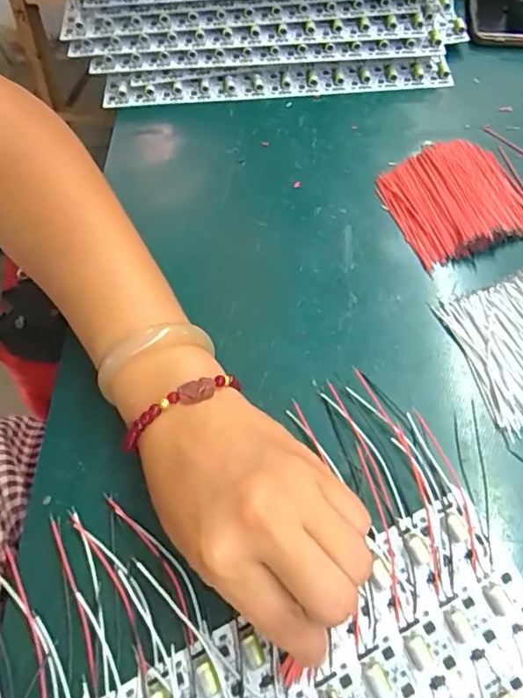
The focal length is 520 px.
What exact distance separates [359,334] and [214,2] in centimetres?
29.4

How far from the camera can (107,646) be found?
263 millimetres

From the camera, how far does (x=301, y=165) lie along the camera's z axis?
14.99 inches

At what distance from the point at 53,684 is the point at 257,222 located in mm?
278

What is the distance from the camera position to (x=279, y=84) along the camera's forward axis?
41.5 cm

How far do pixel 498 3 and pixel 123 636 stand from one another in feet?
1.820

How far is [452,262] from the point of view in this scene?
1.102ft

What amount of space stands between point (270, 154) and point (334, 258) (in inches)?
4.27

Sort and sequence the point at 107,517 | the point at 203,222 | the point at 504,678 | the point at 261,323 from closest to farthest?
the point at 504,678, the point at 107,517, the point at 261,323, the point at 203,222

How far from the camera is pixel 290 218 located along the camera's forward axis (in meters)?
0.362

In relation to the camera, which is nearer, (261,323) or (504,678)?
(504,678)

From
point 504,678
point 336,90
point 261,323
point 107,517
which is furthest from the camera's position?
point 336,90

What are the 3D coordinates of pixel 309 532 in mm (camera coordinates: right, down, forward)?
(20, 72, 215)

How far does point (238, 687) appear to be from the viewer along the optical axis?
252mm

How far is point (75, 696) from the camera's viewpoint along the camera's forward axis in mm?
255

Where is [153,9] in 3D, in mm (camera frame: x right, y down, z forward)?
(-86, -272, 395)

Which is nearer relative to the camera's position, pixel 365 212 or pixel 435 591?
pixel 435 591

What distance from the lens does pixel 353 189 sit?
37.2 centimetres

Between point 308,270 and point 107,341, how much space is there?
0.464ft

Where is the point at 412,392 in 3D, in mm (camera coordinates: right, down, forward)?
(89, 24, 303)

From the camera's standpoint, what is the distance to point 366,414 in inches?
11.74

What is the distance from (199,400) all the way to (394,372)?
122 mm

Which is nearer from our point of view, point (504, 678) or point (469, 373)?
point (504, 678)
